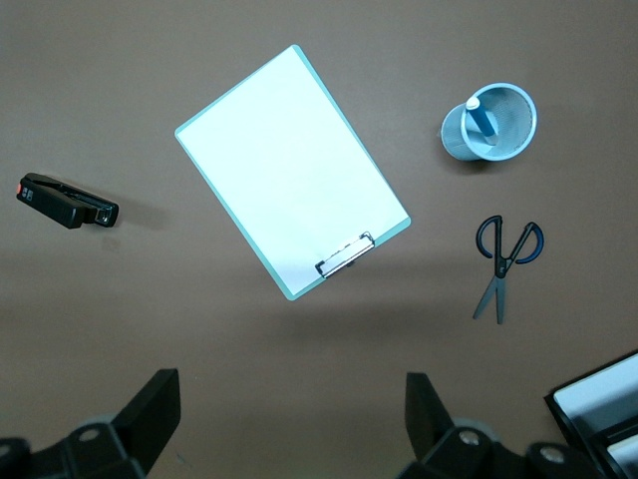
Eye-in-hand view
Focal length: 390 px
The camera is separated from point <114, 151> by 58.0 cm.
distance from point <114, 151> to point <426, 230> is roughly 48.4 cm
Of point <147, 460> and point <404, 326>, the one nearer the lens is point <147, 460>.
